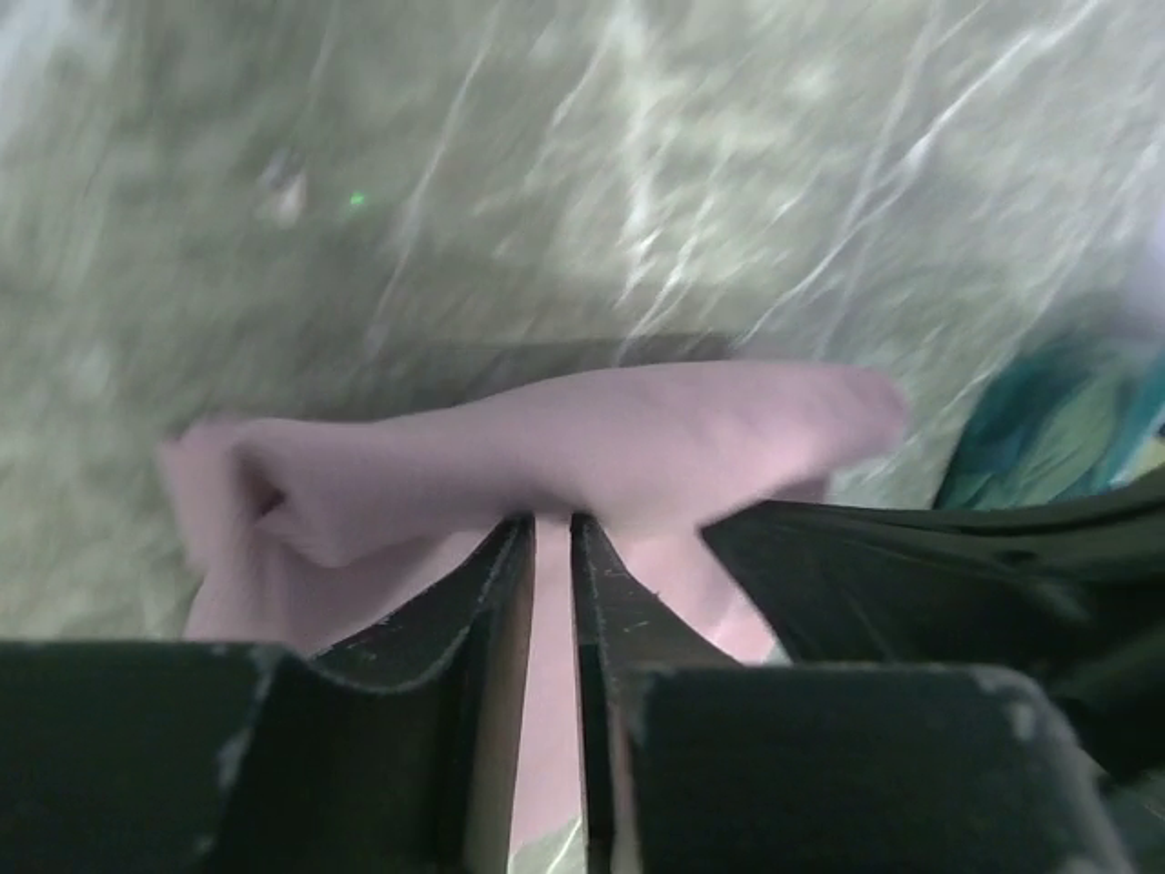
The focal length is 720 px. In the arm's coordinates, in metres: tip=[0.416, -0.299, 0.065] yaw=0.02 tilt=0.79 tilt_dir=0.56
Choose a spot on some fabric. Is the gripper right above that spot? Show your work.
Fabric: at (552, 523)
Spot straight below the gripper: (493, 484)
Gap right in the picture ~ 0.016 m
Gap up in the picture ~ -0.018 m
Picture right, in the arm's axes = (cos(yaw), sin(yaw)) = (cos(0.02), sin(0.02)) = (1.000, 0.020)
Picture up, in the arm's axes = (-sin(yaw), cos(yaw)) = (-0.020, 1.000)
Move = gap right * picture right + gap up * picture up = 0.016 * (1.000, 0.020) + (-0.018) * (-0.020, 1.000) = (0.016, -0.018) m
Target = tip + move = (0.416, -0.299) + (0.016, -0.018) = (0.432, -0.317) m
Length of the move = sqrt(0.016**2 + (-0.018)**2) = 0.024 m
Lined up (within 0.02 m)? 0.024 >= 0.02, so no
